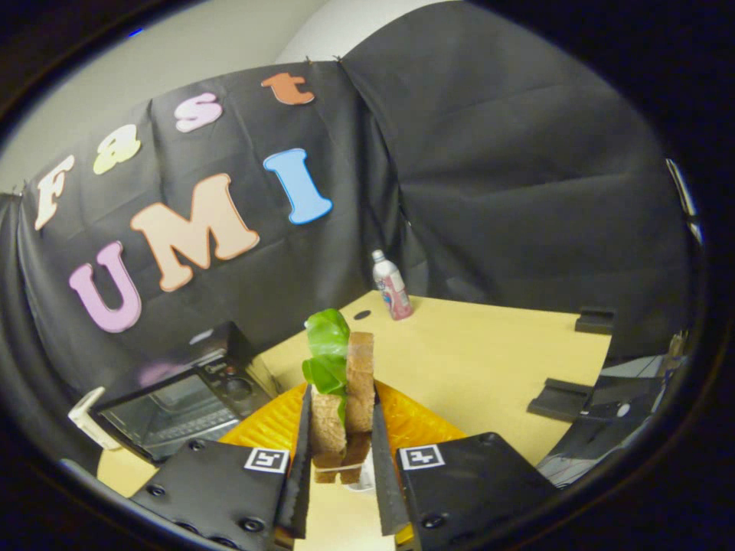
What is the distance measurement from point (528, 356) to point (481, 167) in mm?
717

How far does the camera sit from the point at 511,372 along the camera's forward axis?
288 mm

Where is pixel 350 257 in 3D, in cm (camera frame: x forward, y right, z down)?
(91.8, -6.2, -7.6)

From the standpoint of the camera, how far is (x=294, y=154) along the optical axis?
81.5 cm

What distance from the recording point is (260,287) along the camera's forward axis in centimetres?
77.3

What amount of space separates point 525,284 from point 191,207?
1196 mm

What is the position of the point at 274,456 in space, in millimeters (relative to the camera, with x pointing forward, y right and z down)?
(57, -28, 68)

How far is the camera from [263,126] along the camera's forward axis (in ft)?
2.45

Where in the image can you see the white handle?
(85, 419)

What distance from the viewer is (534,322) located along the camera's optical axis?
362 millimetres

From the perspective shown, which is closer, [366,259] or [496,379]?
[496,379]

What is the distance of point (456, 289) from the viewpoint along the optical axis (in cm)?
107.5

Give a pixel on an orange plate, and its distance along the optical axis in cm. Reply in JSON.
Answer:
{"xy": [413, 425], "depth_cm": 8.8}

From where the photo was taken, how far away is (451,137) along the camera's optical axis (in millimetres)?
737

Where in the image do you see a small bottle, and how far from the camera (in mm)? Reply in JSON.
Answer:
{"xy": [391, 285], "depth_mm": 592}

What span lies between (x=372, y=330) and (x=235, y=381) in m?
0.40

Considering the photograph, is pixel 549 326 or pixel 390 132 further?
pixel 390 132

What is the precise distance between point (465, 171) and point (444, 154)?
111 mm

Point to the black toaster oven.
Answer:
(184, 402)

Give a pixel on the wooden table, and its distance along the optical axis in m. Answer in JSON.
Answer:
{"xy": [482, 367], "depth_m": 0.330}

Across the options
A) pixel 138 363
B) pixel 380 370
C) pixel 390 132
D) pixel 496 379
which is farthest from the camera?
pixel 390 132

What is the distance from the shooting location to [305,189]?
2.762 feet
